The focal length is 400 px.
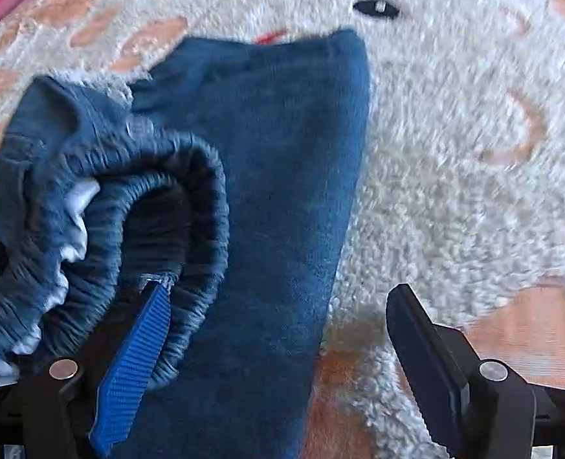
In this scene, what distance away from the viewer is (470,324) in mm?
118

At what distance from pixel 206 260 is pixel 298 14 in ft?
0.579

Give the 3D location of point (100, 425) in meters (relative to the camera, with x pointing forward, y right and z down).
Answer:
(0.063, -0.034, 0.038)

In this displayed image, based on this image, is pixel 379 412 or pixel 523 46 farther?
pixel 523 46

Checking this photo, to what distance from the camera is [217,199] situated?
12.7cm

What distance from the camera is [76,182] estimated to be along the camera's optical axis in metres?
0.110

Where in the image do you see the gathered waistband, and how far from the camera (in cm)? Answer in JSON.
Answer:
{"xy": [153, 219], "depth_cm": 13.0}

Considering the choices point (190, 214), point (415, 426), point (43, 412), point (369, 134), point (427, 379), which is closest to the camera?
point (43, 412)

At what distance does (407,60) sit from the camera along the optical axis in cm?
17.7

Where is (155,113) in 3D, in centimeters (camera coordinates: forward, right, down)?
(17.1, -5.8, -5.2)

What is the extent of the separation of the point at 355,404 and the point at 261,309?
0.044m

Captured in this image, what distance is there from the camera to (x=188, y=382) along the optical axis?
0.407ft

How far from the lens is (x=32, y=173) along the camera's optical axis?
133mm

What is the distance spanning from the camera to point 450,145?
0.481 ft

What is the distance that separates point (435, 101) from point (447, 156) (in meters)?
0.030

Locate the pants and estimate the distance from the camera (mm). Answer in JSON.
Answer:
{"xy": [256, 219], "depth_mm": 142}

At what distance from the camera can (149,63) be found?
23.2cm

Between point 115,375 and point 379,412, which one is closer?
point 115,375

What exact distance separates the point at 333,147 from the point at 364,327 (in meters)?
0.067
